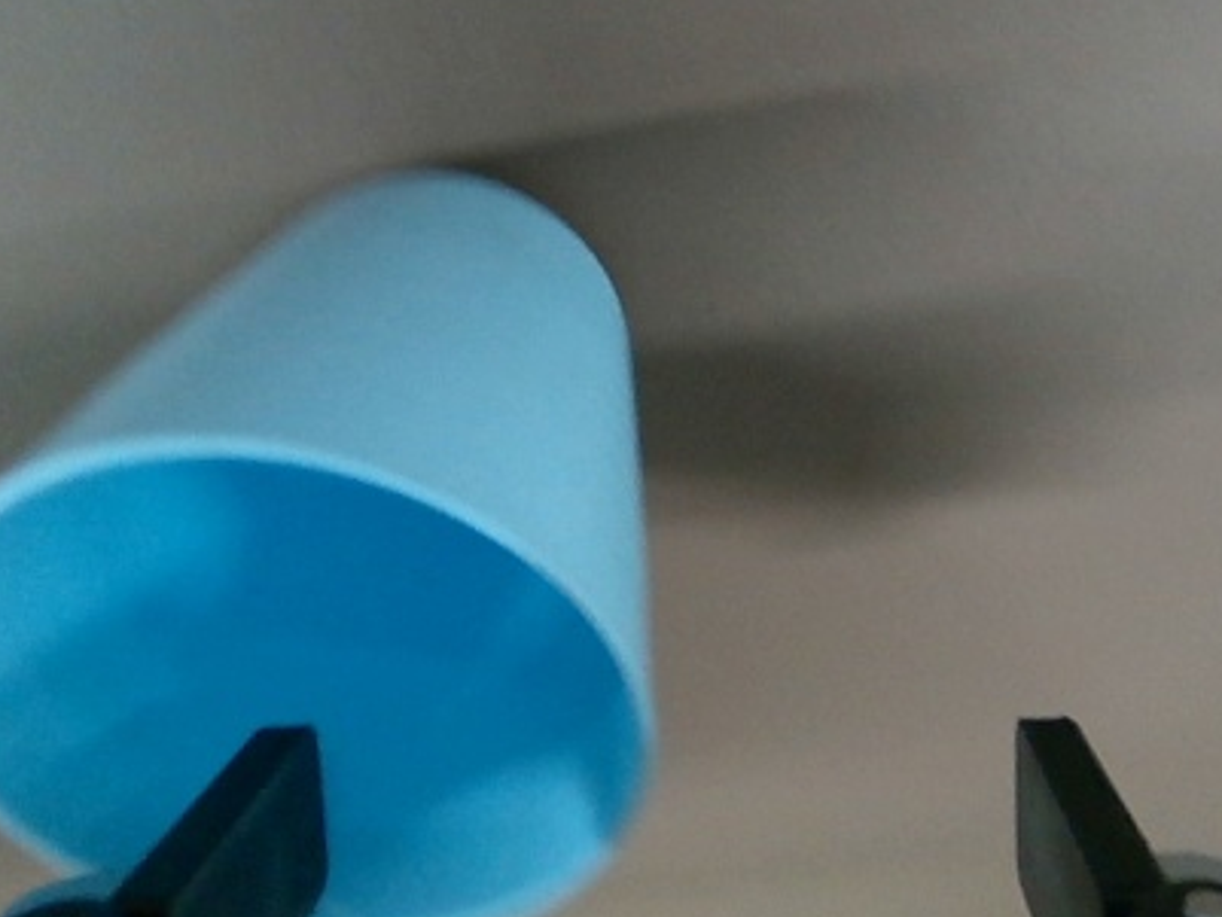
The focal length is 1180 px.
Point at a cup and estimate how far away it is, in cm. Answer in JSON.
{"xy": [339, 513], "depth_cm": 18.5}
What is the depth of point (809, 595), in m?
0.22
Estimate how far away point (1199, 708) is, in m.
0.24
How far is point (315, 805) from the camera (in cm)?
14.7
